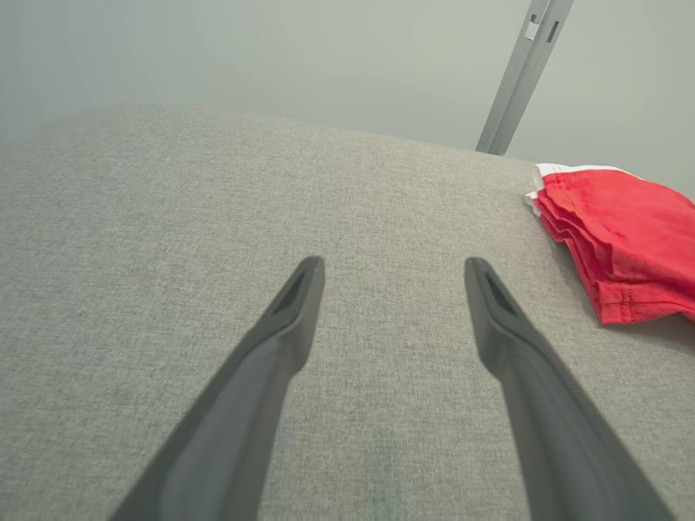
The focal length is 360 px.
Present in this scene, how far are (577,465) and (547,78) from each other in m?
0.749

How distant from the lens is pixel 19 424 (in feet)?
0.487

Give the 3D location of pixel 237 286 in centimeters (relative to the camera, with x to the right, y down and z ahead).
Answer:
(-6.1, 1.5, 20.6)

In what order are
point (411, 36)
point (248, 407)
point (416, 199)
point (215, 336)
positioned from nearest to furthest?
1. point (248, 407)
2. point (215, 336)
3. point (416, 199)
4. point (411, 36)

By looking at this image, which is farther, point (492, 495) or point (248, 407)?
point (492, 495)

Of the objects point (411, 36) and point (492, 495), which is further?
point (411, 36)

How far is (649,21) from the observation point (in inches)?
20.55

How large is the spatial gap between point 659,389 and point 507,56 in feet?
1.975

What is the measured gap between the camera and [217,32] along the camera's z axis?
0.584 metres

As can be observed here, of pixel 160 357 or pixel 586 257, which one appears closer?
pixel 160 357

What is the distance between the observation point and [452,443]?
15.7 cm

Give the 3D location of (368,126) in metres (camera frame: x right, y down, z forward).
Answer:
(0.045, -0.266, 0.678)

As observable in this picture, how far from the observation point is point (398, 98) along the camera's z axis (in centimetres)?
63.8

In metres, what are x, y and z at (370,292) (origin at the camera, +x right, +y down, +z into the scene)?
(0.015, 0.019, 0.211)

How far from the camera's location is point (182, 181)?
0.900ft

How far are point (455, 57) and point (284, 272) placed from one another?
567mm

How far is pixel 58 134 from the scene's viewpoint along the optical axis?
0.324 meters

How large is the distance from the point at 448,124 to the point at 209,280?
1.998 ft

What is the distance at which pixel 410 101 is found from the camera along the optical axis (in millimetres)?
641

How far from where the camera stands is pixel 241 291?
0.204 meters

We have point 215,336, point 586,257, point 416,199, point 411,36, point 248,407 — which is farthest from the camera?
point 411,36

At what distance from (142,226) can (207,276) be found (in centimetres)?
6.5

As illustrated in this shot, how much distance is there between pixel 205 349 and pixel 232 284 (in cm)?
4.1
